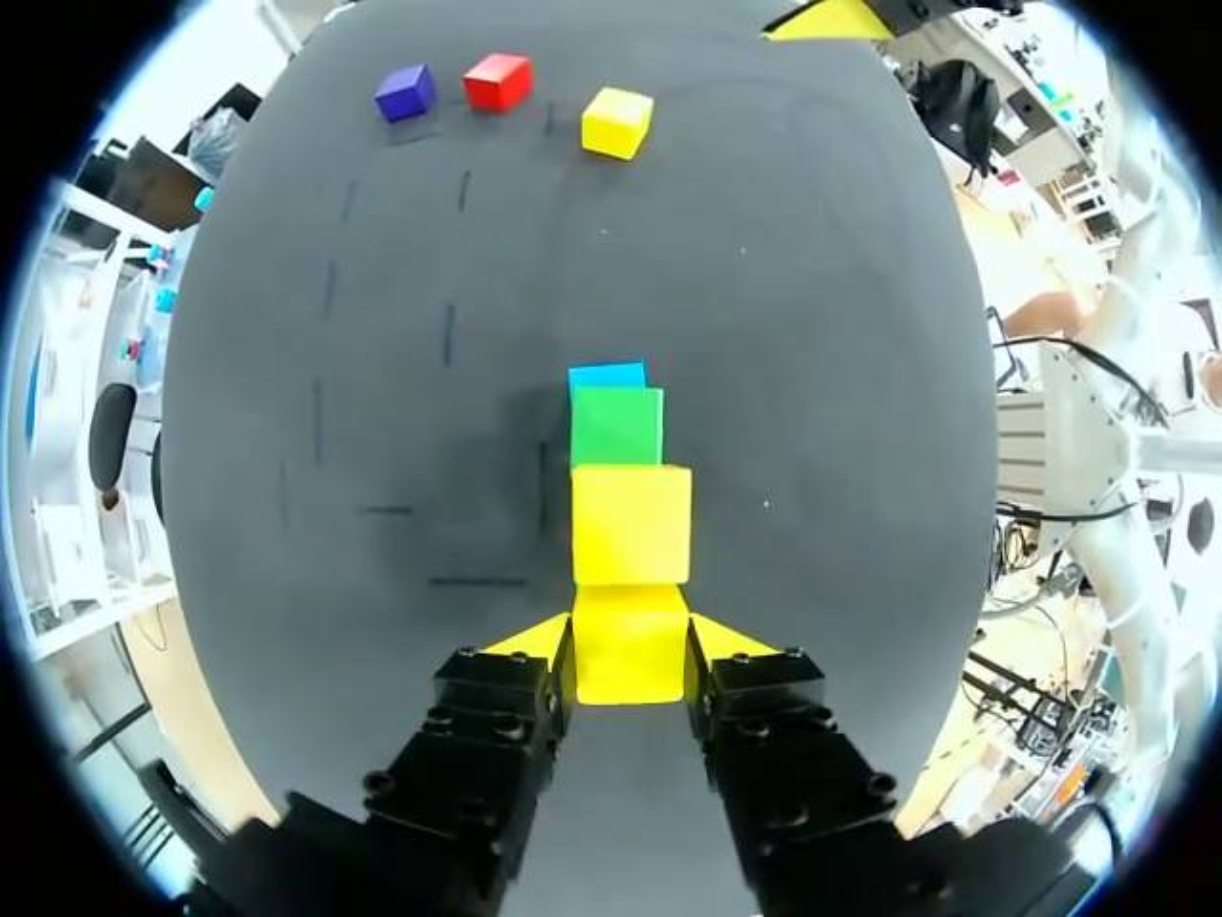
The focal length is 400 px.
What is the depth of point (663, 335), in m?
0.188
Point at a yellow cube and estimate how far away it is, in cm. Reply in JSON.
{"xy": [631, 507], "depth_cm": 10.1}
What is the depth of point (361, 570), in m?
0.178
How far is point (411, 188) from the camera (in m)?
0.170
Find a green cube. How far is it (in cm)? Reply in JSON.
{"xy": [617, 421], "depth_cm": 13.0}
